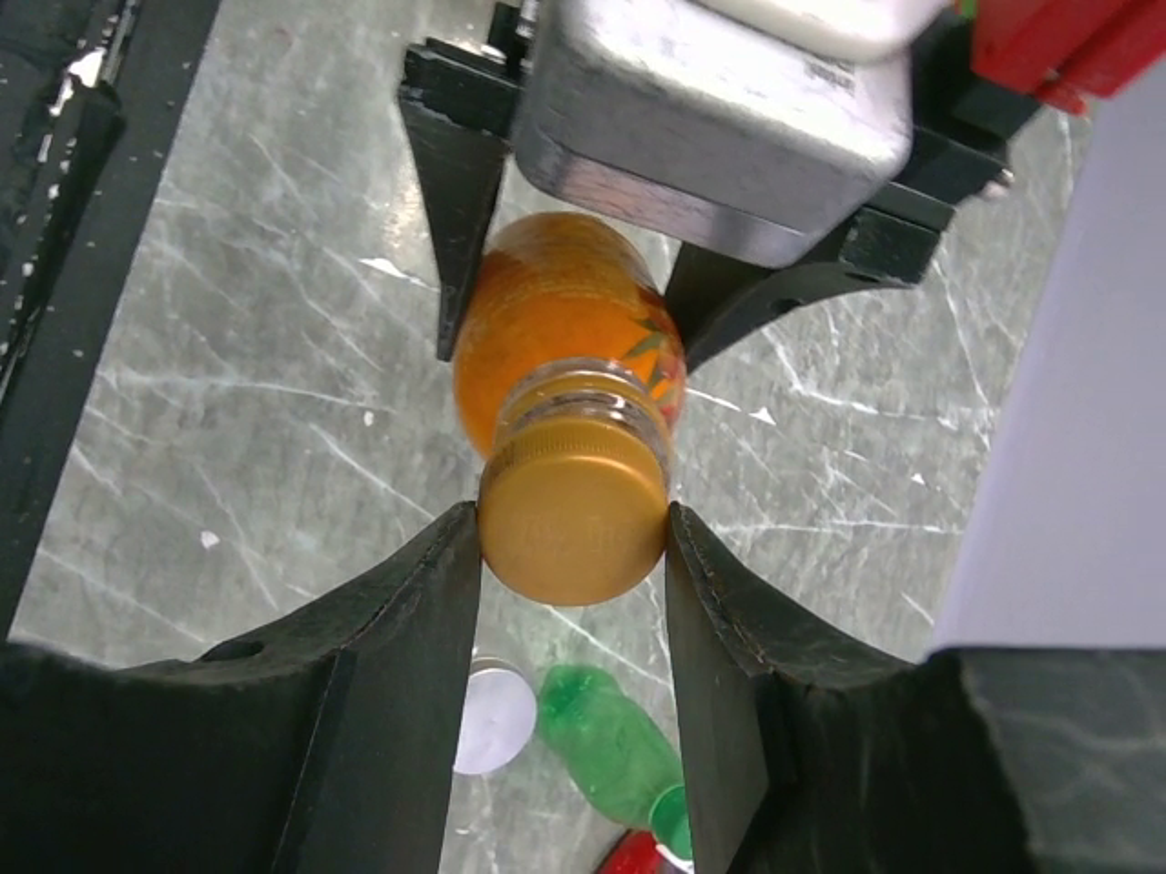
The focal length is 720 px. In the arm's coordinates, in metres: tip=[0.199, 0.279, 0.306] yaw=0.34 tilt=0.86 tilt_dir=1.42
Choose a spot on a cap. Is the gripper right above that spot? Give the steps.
Cap: at (572, 499)
Going straight down, the gripper lands at: (571, 521)
Offset right in the image ≈ -0.005 m
Offset up in the image ≈ 0.007 m
Image right, in the arm's axes = (cos(yaw), sin(yaw)) = (cos(0.34), sin(0.34)) = (0.943, 0.333)
Image up, in the arm's axes = (-sin(yaw), cos(yaw)) = (-0.333, 0.943)
Move = offset right × image right + offset up × image up = -0.005 × (0.943, 0.333) + 0.007 × (-0.333, 0.943) = (-0.007, 0.005) m
Goal = tip + move = (0.199, 0.279) + (-0.007, 0.005) = (0.192, 0.284) m
Length of the move = √((-0.007)² + 0.005²) = 0.009 m
Lined up (within 0.02 m)? 0.009 < 0.02, so yes
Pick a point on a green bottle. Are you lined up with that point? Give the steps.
Green bottle: at (622, 760)
Going straight down, the gripper lands at: (571, 521)
Offset right in the image ≈ 0.123 m
Offset up in the image ≈ -0.202 m
Image right, in the arm's axes = (cos(yaw), sin(yaw)) = (cos(0.34), sin(0.34)) = (0.943, 0.333)
Image up, in the arm's axes = (-sin(yaw), cos(yaw)) = (-0.333, 0.943)
Move = offset right × image right + offset up × image up = 0.123 × (0.943, 0.333) + (-0.202) × (-0.333, 0.943) = (0.183, -0.150) m
Goal = tip + move = (0.199, 0.279) + (0.183, -0.150) = (0.382, 0.129) m
Length of the move = √(0.183² + (-0.150)²) = 0.237 m
Lined up (within 0.02 m)? 0.237 ≥ 0.02, so no
